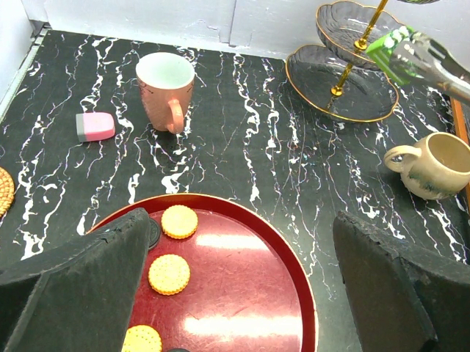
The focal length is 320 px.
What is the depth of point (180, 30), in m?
0.658
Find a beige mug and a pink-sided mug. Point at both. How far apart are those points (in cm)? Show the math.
Beige mug: at (438, 164), depth: about 47.3 cm
Pink-sided mug: at (165, 71), depth: about 45.7 cm
Difference across the image: about 42.6 cm
Depth difference = 47.3 - 45.7 = 1.6 cm
Straight-line distance = sqrt(difference across the image^2 + depth difference^2) = sqrt(42.6^2 + 1.6^2) = 42.6 cm
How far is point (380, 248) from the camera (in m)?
0.098
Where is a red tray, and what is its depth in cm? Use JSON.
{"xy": [243, 308], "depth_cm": 38.3}
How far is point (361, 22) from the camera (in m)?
0.596
